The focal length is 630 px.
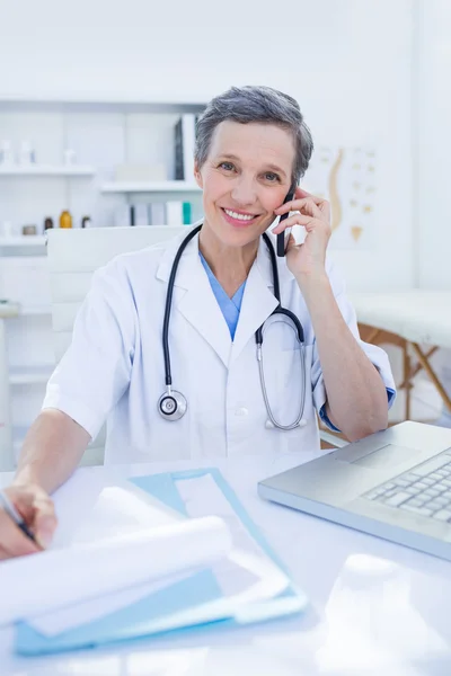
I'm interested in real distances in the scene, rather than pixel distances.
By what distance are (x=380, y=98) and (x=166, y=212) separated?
1.55 meters

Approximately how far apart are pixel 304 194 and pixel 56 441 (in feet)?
2.41

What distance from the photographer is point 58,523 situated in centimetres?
66

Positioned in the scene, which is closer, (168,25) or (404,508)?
(404,508)

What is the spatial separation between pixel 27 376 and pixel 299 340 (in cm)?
212

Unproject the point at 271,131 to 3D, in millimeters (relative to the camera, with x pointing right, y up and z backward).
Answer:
(86, 390, -1196)

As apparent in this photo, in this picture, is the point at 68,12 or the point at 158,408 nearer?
the point at 158,408

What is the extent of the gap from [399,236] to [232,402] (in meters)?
2.95

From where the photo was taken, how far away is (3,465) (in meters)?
2.49

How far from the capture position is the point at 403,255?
12.7 feet

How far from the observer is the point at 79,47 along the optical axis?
3301 millimetres

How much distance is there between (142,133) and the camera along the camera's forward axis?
3.33m

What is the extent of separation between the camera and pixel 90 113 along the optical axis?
3.29 metres

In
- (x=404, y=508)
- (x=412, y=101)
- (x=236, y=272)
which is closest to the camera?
(x=404, y=508)

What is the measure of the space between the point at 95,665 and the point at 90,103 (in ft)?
10.3

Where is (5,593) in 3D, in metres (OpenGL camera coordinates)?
(-0.17, -0.19, -0.48)

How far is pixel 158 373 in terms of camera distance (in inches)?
48.1

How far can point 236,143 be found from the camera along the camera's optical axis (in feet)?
3.93

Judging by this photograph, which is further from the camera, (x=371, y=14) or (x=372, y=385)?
(x=371, y=14)

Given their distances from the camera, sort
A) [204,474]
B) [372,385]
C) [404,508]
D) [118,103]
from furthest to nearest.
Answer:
[118,103] → [372,385] → [204,474] → [404,508]

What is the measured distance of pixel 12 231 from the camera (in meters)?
3.22

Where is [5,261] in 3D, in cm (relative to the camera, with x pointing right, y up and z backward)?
(-110, 38, -317)

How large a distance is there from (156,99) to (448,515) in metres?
2.91
